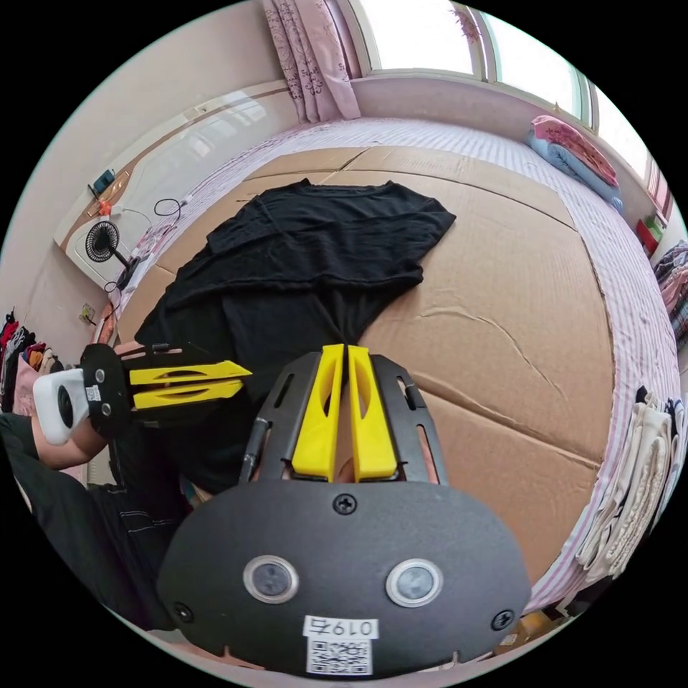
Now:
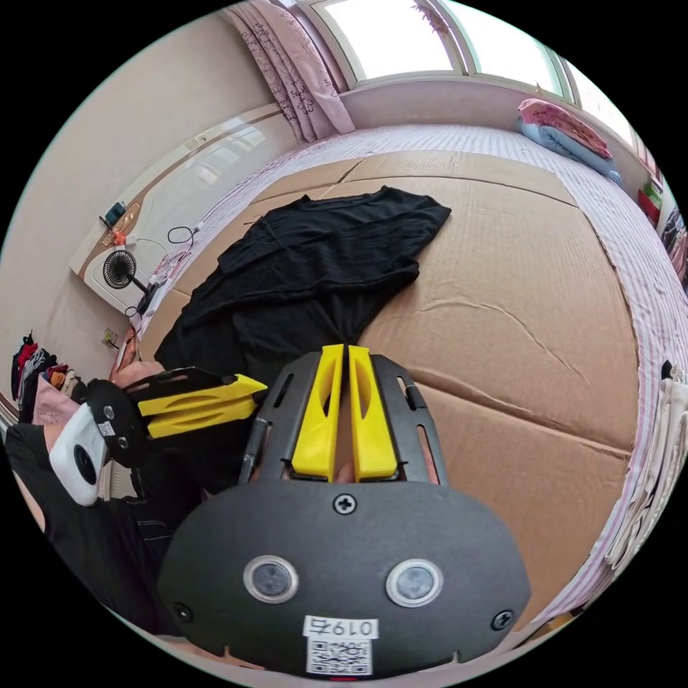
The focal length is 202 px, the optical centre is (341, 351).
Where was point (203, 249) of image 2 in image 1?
[190, 224]
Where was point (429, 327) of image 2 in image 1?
[428, 334]
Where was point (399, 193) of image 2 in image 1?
[405, 190]
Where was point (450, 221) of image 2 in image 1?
[454, 228]
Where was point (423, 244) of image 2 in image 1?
[427, 249]
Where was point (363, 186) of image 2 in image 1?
[367, 177]
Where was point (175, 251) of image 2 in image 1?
[160, 224]
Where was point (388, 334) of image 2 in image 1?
[389, 336]
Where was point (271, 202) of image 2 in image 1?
[267, 181]
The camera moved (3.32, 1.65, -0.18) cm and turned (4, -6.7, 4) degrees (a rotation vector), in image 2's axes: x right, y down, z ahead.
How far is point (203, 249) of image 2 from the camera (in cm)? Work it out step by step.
In image 1: (190, 224)
Lens distortion: too large to triangulate
Depth: about 82.0 cm
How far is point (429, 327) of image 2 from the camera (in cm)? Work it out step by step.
In image 1: (428, 334)
Lens distortion: small
Corrected for the turn = (428, 334) rotated by (-4, 6.7, -4) degrees = (456, 340)
Disparity in x = 456 - 429 = 27 px
Pixels from centre = 456 - 341 = 115 px
Depth = (focal length * move right - pixels from centre * move ahead) / disparity = (202 * 3.32 - 115 * (-0.18)) / 27 = (670.64 - (-20.7)) / 27 = 691.34 / 27 = 25.6 cm
